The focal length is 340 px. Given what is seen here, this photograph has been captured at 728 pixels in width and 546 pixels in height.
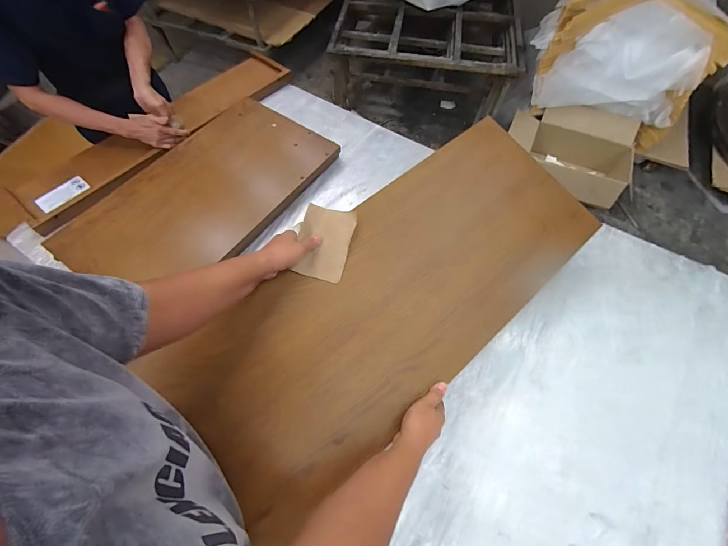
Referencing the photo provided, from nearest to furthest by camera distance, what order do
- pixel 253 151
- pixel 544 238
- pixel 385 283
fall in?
pixel 385 283 < pixel 544 238 < pixel 253 151

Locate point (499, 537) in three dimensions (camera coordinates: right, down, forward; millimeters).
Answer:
(247, 483, 630)

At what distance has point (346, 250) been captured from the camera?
27.61 inches

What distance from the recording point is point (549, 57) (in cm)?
173.6

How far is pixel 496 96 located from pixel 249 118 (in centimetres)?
135.6

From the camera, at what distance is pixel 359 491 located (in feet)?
1.460

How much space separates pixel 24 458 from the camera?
8.06 inches

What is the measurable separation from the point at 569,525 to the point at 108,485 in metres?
0.753

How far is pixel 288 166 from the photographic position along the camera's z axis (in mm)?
1012

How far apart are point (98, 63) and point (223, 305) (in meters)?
1.062

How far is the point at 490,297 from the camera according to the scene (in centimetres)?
72.0

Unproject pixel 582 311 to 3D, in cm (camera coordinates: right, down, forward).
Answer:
(53.6, 9.4, 84.6)

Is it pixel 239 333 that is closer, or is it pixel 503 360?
pixel 239 333

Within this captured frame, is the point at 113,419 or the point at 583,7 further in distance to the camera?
the point at 583,7

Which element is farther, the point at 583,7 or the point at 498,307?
the point at 583,7

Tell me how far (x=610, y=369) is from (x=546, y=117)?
173.4 cm

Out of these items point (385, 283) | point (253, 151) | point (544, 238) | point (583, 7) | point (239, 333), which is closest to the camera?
point (239, 333)

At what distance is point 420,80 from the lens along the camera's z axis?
2.038 metres

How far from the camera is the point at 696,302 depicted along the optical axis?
859mm

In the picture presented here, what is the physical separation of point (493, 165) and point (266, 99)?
0.835 meters

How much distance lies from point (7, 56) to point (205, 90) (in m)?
0.538

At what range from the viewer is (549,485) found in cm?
66.1

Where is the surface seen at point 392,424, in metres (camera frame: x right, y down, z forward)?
(0.052, 0.272, 0.616)
